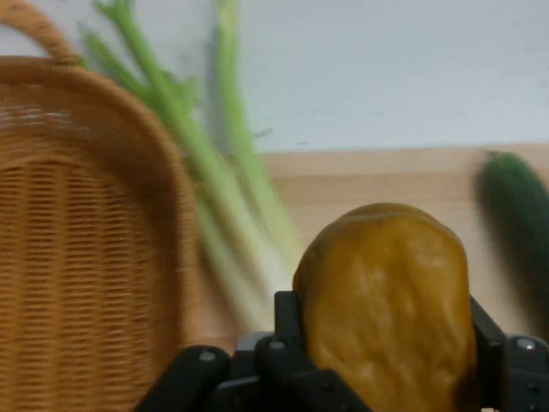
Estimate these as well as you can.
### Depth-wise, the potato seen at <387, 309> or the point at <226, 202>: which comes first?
the potato seen at <387, 309>

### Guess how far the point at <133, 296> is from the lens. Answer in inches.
16.5 in

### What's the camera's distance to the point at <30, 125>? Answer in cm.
45.1 cm

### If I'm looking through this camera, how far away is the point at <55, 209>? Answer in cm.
44.7 cm

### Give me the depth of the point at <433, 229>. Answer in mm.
158 mm

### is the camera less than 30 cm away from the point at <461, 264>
yep

